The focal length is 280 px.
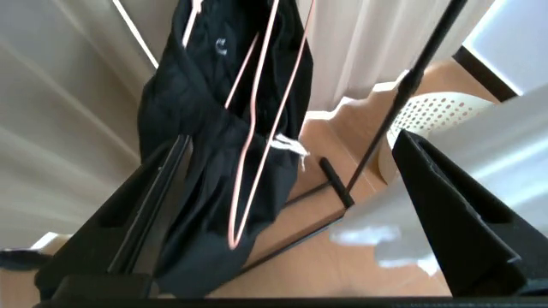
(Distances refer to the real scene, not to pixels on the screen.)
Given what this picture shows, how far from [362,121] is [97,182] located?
4.032 feet

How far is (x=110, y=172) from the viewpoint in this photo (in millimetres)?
1011

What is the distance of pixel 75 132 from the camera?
2.604 ft

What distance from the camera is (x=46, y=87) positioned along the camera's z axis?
64.9 cm

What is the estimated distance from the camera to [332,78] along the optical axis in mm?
1226

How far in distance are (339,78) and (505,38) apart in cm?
82.3

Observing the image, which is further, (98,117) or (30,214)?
(30,214)

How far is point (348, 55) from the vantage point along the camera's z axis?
1.128 meters

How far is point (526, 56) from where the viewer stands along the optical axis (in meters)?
1.246

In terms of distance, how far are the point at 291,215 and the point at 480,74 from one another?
1.255m

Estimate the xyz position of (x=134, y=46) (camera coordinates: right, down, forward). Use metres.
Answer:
(-0.316, -0.256, 0.655)

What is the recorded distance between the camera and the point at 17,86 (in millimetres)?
619

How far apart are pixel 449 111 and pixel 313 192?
0.687 metres

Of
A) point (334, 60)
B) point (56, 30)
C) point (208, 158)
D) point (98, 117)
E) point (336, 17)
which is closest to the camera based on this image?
point (208, 158)

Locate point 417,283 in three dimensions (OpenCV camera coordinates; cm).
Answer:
(59.7, 51.9, 112.6)

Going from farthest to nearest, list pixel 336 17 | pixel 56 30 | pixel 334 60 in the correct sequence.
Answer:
pixel 334 60 → pixel 336 17 → pixel 56 30

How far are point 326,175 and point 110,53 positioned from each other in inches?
39.26

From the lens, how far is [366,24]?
103.6cm

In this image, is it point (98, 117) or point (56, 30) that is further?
point (98, 117)

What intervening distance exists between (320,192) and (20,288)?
53.19 inches

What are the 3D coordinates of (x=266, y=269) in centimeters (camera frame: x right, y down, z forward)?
(-1.4, 47.8, 117.9)

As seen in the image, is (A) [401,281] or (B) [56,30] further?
(A) [401,281]

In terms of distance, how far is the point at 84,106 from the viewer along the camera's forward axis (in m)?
0.731
